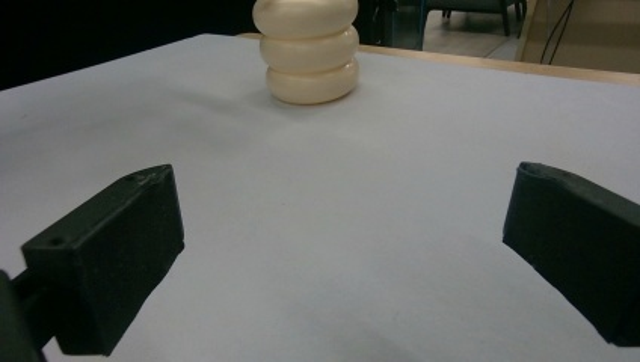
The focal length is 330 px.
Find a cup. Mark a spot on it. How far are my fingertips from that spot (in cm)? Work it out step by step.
Where the fingertips would meet: at (345, 206), depth ≈ 11.2 cm
Cup: at (307, 52), depth ≈ 30.4 cm
Forward = object depth - fingertip depth = 30.4 - 11.2 = 19.2 cm
Right of the fingertips ≈ -2.0 cm
Down from the fingertips ≈ -12.9 cm
Total distance = sqrt(forward^2 + right^2 + down^2) = sqrt(19.2^2 + (-2.0)^2 + (-12.9)^2) = 23.2 cm
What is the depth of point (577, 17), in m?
1.17
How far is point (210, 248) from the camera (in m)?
0.19
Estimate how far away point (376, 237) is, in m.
0.18
